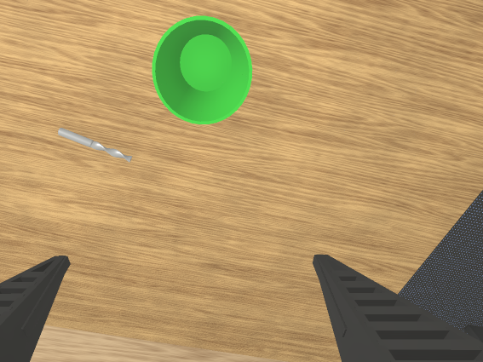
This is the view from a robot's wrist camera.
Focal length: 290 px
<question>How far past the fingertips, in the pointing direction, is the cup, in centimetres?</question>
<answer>It's 28.2 centimeters.</answer>
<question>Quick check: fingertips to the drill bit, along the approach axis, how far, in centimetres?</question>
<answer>Roughly 28.0 centimeters.</answer>
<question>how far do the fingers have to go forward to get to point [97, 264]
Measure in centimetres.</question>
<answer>Roughly 28.8 centimeters.</answer>
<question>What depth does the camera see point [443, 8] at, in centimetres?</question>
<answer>Close to 30.0 centimeters.</answer>
